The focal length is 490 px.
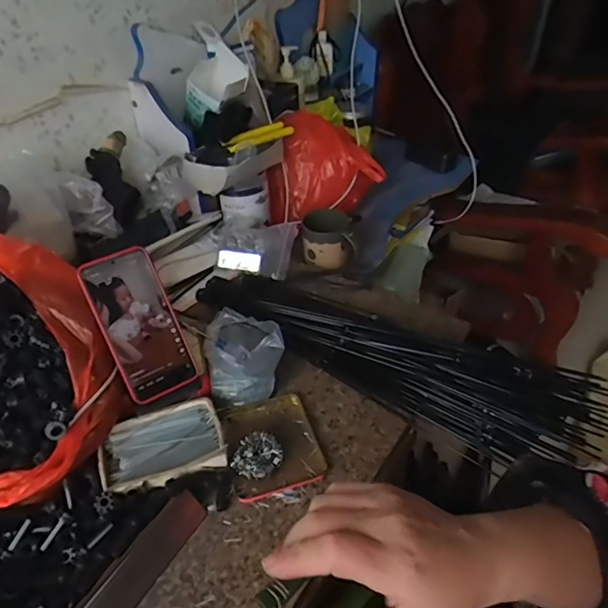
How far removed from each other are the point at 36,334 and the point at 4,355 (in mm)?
36

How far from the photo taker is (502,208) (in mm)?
1368

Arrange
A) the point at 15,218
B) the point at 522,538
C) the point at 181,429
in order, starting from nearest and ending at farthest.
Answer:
the point at 522,538 → the point at 181,429 → the point at 15,218

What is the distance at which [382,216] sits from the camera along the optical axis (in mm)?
1076

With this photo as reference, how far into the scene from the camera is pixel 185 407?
1.897ft

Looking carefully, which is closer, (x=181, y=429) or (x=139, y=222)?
(x=181, y=429)

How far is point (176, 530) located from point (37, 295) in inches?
11.37

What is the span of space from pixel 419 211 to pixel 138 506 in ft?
3.394

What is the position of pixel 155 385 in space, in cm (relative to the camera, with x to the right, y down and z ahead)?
(-16.7, 9.1, 55.1)

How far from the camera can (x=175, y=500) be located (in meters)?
0.497

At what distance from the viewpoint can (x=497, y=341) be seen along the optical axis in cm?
166.3

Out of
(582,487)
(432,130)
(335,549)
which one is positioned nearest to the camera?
(335,549)

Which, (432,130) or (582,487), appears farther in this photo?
(432,130)

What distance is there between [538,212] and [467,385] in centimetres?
94.6

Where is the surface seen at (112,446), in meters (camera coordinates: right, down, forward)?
(-0.211, 0.158, 0.543)

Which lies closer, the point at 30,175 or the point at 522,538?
the point at 522,538

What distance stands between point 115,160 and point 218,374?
439 mm

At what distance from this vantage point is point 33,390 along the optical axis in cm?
49.3

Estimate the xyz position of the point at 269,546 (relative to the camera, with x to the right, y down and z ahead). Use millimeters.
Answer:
(-33, 237, 481)

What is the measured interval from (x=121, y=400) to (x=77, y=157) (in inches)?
19.45

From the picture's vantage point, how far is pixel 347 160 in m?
0.946

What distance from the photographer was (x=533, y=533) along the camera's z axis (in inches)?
11.88

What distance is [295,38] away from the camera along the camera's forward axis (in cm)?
115.9
